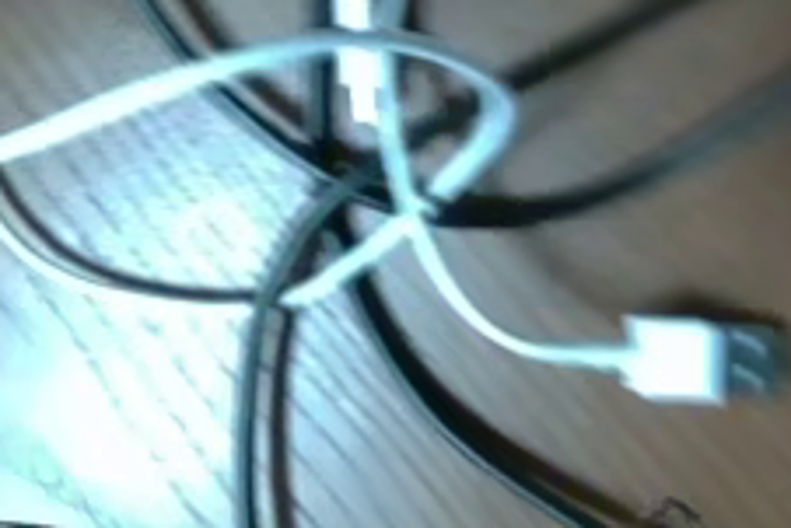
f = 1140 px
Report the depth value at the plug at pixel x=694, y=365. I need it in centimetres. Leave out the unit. 20.3
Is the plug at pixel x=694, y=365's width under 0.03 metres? yes
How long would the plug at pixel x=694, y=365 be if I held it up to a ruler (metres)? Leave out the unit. 0.029
